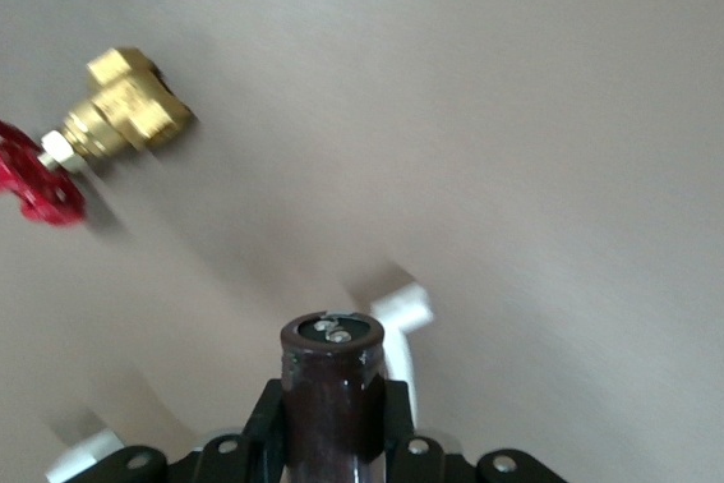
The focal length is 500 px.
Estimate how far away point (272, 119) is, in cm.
21.8
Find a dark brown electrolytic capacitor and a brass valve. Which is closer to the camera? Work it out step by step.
Dark brown electrolytic capacitor: at (332, 349), depth ≈ 13.4 cm
Brass valve: at (130, 111), depth ≈ 19.4 cm
Compare the depths: 13.4 < 19.4
Closer: dark brown electrolytic capacitor
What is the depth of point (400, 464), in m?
0.111
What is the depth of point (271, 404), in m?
0.143
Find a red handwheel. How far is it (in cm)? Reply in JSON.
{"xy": [51, 201], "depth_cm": 19.2}
